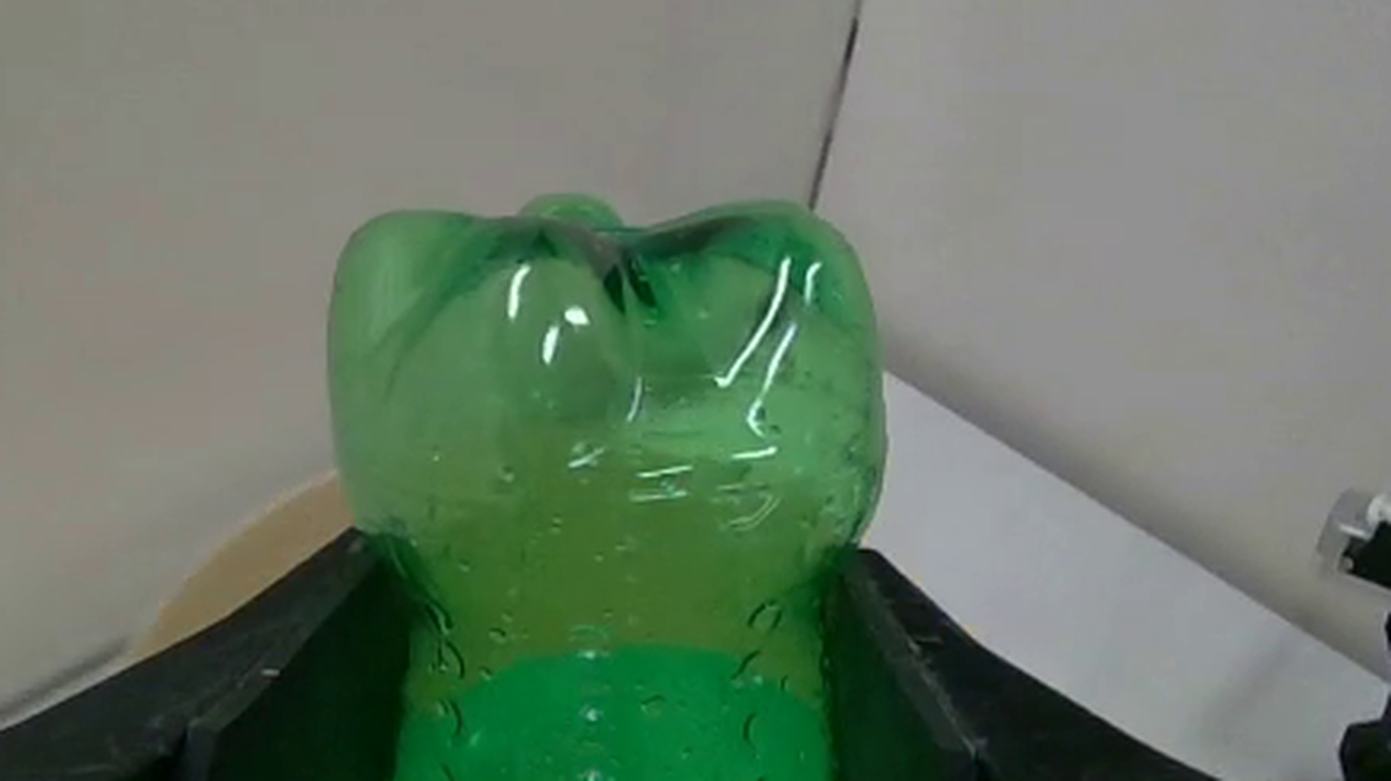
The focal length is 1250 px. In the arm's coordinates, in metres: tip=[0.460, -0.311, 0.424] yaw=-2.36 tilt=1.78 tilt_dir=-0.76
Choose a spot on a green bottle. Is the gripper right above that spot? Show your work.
Green bottle: pixel (604, 614)
Going straight down, the gripper lands at: (616, 573)
Offset right in the image ≈ -0.001 m
Offset up in the image ≈ -0.021 m
Image right, in the arm's axes = (cos(yaw), sin(yaw)) = (cos(-2.36), sin(-2.36)) = (-0.710, -0.704)
Image up, in the arm's axes = (-sin(yaw), cos(yaw)) = (0.704, -0.710)
Move = offset right × image right + offset up × image up = -0.001 × (-0.710, -0.704) + (-0.021) × (0.704, -0.710) = (-0.014, 0.016) m
New position = tip + move = (0.460, -0.311) + (-0.014, 0.016) = (0.446, -0.295) m
Distance to move = √((-0.014)² + 0.016²) = 0.021 m
Lined up (within 0.02 m)? 0.021 ≥ 0.02, so no
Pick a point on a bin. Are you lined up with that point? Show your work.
Bin: pixel (236, 573)
Going straight down, the gripper lands at: (616, 573)
Offset right in the image ≈ -0.098 m
Offset up in the image ≈ 0.147 m
Image right, in the arm's axes = (cos(yaw), sin(yaw)) = (cos(-2.36), sin(-2.36)) = (-0.710, -0.704)
Image up, in the arm's axes = (-sin(yaw), cos(yaw)) = (0.704, -0.710)
Move = offset right × image right + offset up × image up = -0.098 × (-0.710, -0.704) + 0.147 × (0.704, -0.710) = (0.173, -0.035) m
New position = tip + move = (0.460, -0.311) + (0.173, -0.035) = (0.633, -0.346) m
Distance to move = √(0.173² + (-0.035)²) = 0.177 m
Lined up (within 0.02 m)? 0.177 ≥ 0.02, so no
